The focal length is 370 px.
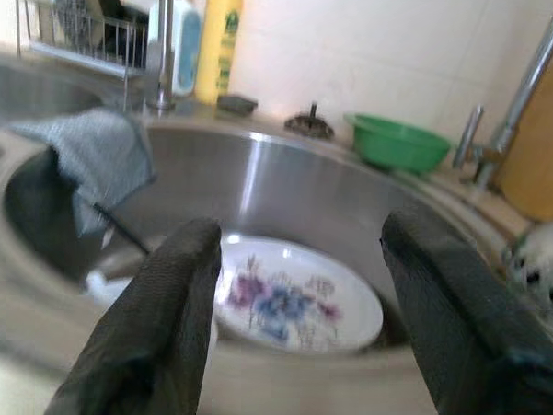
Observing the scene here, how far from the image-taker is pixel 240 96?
0.573m

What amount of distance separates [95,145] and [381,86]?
0.393 metres

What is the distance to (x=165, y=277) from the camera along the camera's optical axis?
6.8 centimetres

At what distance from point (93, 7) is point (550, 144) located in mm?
600

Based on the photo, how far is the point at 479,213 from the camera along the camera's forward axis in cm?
37.9

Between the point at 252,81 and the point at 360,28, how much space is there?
172 millimetres

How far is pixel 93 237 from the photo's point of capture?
350mm

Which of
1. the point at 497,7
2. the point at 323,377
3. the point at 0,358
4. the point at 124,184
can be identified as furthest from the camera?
the point at 497,7

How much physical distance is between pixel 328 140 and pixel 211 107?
0.182 m

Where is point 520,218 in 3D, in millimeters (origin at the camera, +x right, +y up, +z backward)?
(254, -11, -391)

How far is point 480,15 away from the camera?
485 millimetres

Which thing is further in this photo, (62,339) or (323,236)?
(323,236)

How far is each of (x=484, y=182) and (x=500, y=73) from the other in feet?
0.531

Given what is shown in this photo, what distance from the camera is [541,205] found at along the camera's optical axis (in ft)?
1.279

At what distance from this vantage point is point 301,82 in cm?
55.9

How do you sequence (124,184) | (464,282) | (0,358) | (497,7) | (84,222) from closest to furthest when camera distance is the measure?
(464,282)
(0,358)
(84,222)
(124,184)
(497,7)

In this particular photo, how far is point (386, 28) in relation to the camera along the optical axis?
513 millimetres

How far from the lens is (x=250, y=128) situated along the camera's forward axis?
514mm

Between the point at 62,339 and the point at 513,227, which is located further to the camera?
the point at 513,227

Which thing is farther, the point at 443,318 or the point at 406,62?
the point at 406,62

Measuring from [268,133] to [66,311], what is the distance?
0.396 m

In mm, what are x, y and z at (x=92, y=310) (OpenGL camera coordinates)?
(-72, -40, -144)

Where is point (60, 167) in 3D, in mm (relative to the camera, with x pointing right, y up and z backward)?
(-180, 34, -307)
